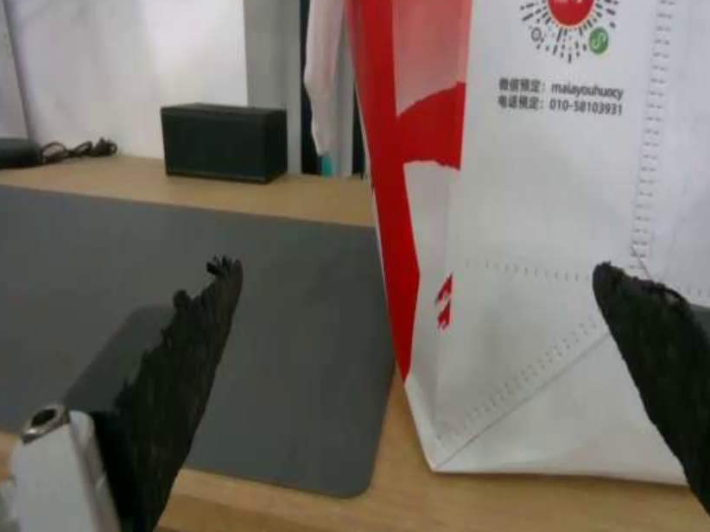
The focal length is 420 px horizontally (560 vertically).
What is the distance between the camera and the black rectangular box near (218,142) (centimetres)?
77.1
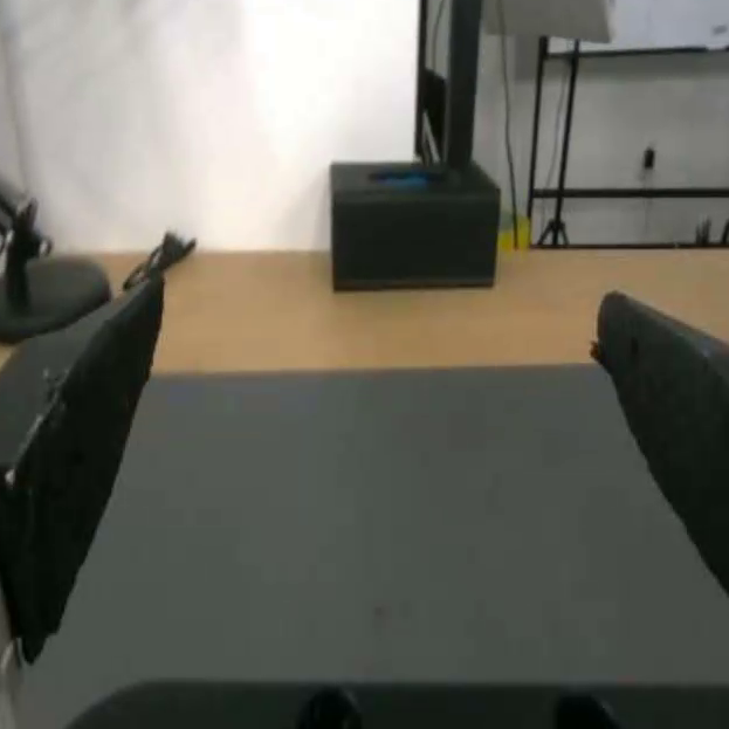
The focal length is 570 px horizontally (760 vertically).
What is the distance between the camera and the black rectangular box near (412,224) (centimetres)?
68.0
